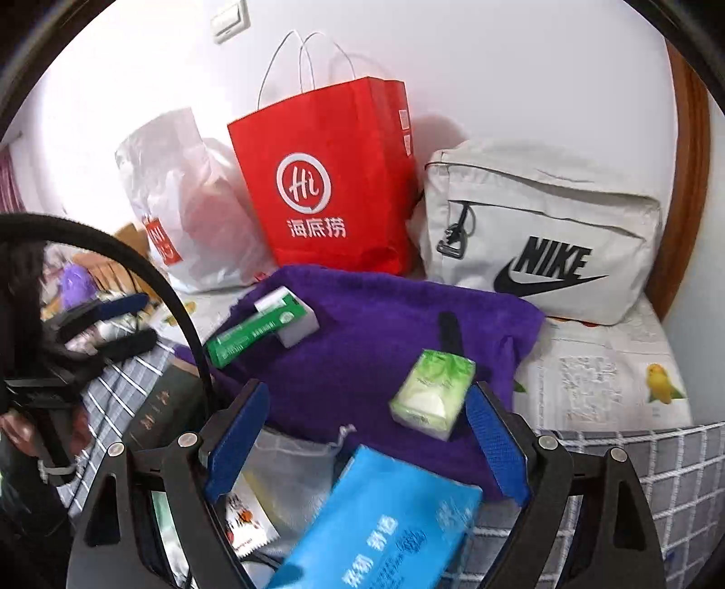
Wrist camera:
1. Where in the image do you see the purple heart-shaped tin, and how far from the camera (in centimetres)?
I can't spot any purple heart-shaped tin.
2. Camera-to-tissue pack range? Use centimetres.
Approximately 22.2 cm.
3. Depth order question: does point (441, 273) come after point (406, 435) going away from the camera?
Yes.
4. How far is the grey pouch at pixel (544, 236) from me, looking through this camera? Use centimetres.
Roughly 25.0 cm.
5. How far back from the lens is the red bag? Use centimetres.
The depth is 31.2 cm.
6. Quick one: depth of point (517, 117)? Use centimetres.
Somewhere near 29.7 cm.
